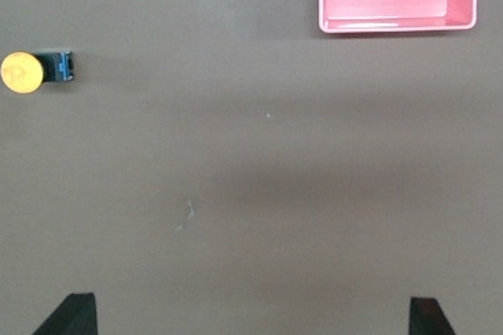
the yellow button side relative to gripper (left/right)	left
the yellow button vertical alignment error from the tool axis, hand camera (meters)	0.062 up
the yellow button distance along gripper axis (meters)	0.345
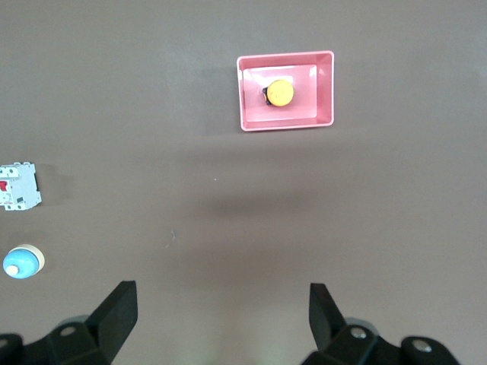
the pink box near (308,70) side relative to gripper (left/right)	right
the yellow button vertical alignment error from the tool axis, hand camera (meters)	0.163 up
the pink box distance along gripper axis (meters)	0.363
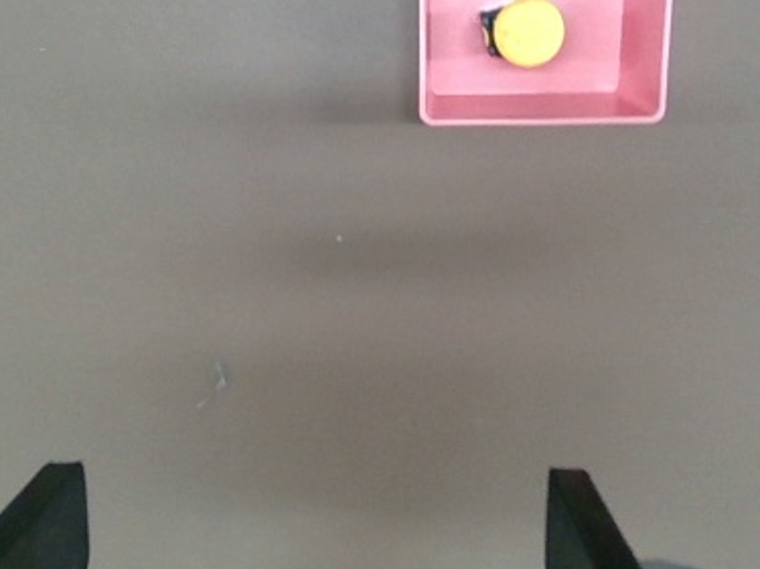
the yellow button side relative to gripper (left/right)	right
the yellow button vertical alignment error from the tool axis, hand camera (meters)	0.128 up
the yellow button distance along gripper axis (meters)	0.288
